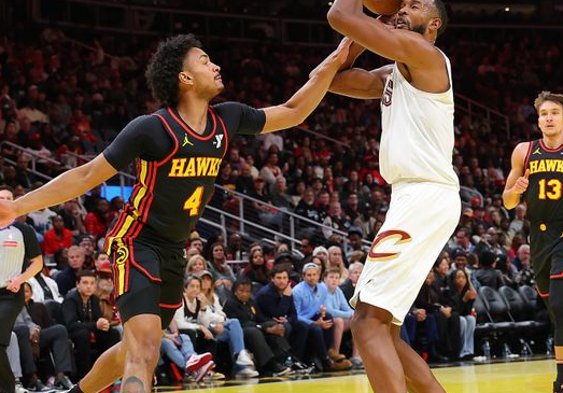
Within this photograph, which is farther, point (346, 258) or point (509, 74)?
point (509, 74)

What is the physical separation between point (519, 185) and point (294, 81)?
1811cm

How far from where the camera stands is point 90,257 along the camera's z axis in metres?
14.1

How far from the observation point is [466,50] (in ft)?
102

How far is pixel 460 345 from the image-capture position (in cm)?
1625

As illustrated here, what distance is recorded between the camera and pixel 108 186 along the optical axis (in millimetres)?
19340

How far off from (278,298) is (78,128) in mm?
6905

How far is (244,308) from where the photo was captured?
14.2 metres

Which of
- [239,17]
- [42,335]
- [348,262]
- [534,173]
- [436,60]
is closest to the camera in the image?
[436,60]

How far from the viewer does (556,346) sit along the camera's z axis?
897 cm

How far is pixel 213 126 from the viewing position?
18.8ft

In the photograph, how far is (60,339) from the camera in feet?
39.5

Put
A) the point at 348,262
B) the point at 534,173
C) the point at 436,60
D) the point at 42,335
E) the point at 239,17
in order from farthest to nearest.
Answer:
the point at 239,17 > the point at 348,262 > the point at 42,335 > the point at 534,173 > the point at 436,60

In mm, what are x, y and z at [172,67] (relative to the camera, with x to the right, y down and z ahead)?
(-520, -618, 5701)

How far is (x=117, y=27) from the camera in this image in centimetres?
2637

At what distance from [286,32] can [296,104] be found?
24.0 m

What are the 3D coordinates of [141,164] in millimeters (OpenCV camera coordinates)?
(-657, -152, 5588)

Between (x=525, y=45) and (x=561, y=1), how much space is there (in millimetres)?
2674

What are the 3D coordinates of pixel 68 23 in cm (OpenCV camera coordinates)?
(-451, -367, 2526)

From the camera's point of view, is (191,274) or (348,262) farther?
(348,262)

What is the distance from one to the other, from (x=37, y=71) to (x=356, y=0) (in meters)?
16.4

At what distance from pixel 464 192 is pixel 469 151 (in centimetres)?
222
